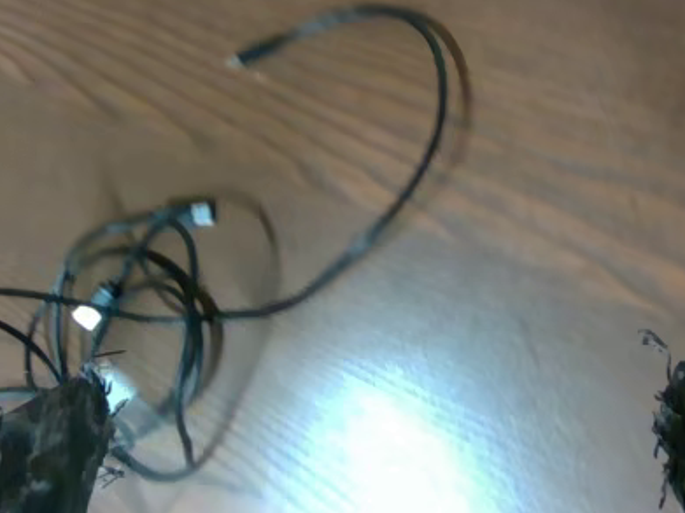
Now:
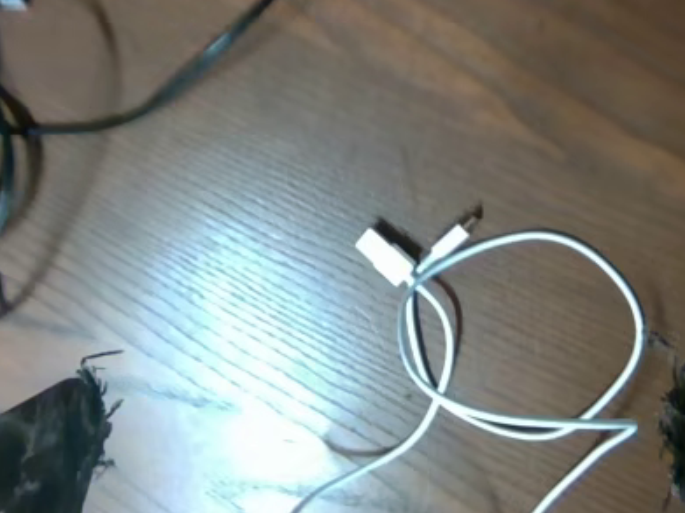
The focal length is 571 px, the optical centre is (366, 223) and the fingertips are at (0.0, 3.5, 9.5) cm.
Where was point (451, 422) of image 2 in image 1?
out of view
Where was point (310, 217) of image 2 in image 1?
[444, 385]
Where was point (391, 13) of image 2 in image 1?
[497, 204]
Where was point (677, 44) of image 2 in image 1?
out of view
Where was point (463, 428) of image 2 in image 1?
out of view
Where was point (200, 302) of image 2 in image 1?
[351, 462]
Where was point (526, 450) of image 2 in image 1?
out of view
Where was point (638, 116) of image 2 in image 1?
out of view
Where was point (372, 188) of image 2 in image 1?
[497, 356]
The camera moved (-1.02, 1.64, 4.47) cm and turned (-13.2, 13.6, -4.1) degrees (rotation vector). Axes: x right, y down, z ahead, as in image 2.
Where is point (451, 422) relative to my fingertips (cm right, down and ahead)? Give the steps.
In image 1: out of view, so can't triangulate
Estimated depth ≈ 27.0 cm
Right of the camera = (x − centre x) × depth / focal length = (451 − 366) × 27.0 / 571 = 4.0 cm
Down from the camera = (y − centre y) × depth / focal length = (422 − 223) × 27.0 / 571 = 9.4 cm
Offset = (right, down, depth) − fingertips = (4.0, 9.4, 27.0) − (0.0, 3.5, 9.5) = (4.0, 5.9, 17.5) cm
Between the fingers? no
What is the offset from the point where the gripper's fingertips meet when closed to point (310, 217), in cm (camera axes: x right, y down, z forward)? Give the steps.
In image 1: (444, 385)
Lens distortion: small
Without the rotation = (444, 385) rotated by (13.2, -13.6, 4.1) degrees = (300, 249)
Disparity in y = 249 − 217 = 32 px
Pixels from centre = 249 − 223 = 26 px
Depth = (focal length × move down − pixels from centre × move ahead) / disparity = (571 × 1.64 − 26 × 4.47) / 32 = (936.44 − 116.22) / 32 = 820.22 / 32 = 25.6 cm
Right of the camera = (x − centre x) × depth / focal length = (310 − 366) × 25.6 / 571 = -2.5 cm
Down from the camera = (y − centre y) × depth / focal length = (217 − 223) × 25.6 / 571 = -0.3 cm
Offset = (right, down, depth) − fingertips = (-2.5, -0.3, 25.6) − (0.0, 3.5, 9.5) = (-2.5, -3.8, 16.1) cm
Between the fingers? no
